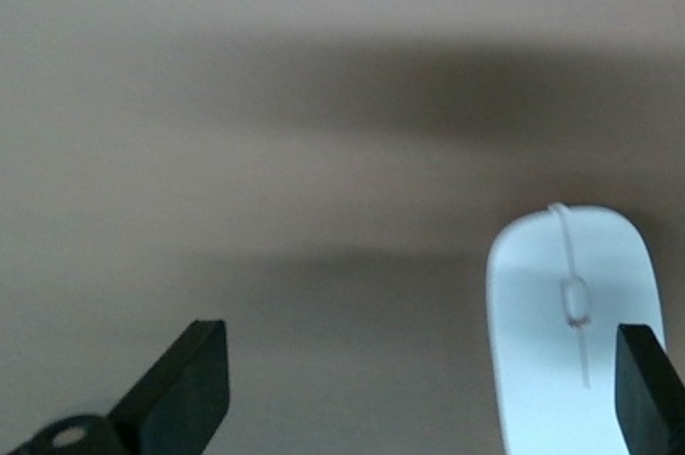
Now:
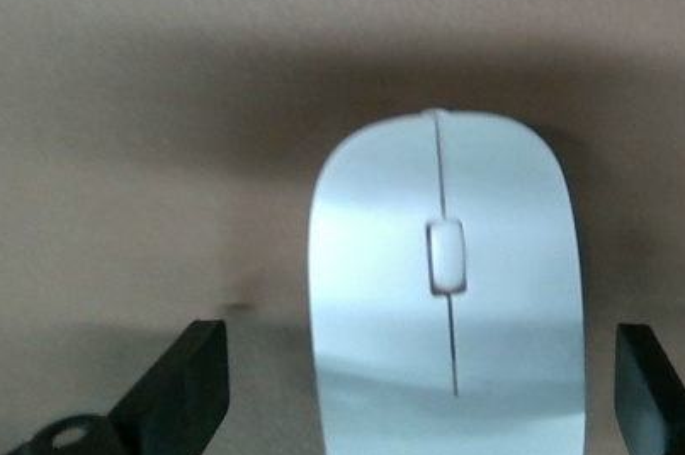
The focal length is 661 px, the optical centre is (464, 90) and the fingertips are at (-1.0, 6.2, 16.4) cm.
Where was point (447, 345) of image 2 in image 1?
[578, 356]
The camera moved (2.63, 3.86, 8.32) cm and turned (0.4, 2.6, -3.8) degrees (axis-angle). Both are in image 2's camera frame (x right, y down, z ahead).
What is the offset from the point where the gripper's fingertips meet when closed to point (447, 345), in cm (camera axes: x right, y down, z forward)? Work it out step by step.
Match in image 1: (578, 356)
Lens distortion: small
Corrected for the turn = (578, 356) rotated by (-0.4, -2.6, 3.8) degrees = (530, 366)
Shift in x = 530 − 447 = 83 px
Pixels from centre = 530 − 464 = 66 px
Depth = (focal length × move right − pixels from centre × move ahead) / shift = (661 × 2.63 − 66 × 8.32) / 83 = (1738.43 − 549.12) / 83 = 1189.31 / 83 = 14.3 cm
Right of the camera = (x − centre x) × depth / focal length = (447 − 464) × 14.3 / 661 = -0.4 cm
Down from the camera = (y − centre y) × depth / focal length = (345 − 90) × 14.3 / 661 = 5.5 cm
Offset = (right, down, depth) − fingertips = (-0.4, 5.5, 14.3) − (-1.0, 6.2, 16.4) = (0.6, -0.7, -2.1) cm
Would the fingertips close on that exact spot? yes
